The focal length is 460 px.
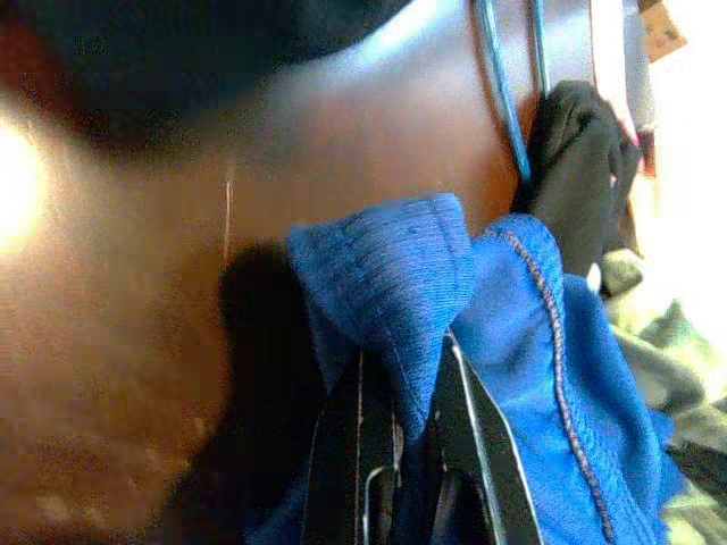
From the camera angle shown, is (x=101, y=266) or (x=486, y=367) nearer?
(x=101, y=266)

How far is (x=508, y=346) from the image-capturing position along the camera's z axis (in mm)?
121

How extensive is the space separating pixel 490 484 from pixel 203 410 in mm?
58

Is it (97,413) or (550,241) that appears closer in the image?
(97,413)

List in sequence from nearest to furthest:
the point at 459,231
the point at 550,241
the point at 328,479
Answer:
the point at 328,479
the point at 459,231
the point at 550,241

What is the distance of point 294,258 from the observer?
8.7cm

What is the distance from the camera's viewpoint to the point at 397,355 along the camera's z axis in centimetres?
7.5

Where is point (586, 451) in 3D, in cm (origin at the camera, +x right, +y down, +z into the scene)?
(6.3, 5.2, 13.2)

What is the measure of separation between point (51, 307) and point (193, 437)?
0.036 metres

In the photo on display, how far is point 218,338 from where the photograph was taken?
0.095 metres

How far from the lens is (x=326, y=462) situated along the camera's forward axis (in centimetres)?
6.7

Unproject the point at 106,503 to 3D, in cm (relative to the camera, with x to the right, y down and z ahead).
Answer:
(-4.6, 4.1, 8.1)

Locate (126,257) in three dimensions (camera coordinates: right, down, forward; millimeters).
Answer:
(-44, -3, 83)

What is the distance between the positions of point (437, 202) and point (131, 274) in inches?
2.34

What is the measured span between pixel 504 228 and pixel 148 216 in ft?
0.302

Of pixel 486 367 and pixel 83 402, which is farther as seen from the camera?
pixel 486 367

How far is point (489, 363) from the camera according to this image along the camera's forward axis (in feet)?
0.387

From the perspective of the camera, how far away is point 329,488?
6.4 centimetres

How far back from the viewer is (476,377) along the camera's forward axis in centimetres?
7.7

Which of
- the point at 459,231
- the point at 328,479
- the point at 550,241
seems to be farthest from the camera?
the point at 550,241

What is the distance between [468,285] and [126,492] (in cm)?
7.3

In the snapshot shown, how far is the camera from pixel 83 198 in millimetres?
78

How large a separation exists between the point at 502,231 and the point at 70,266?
4.06 inches
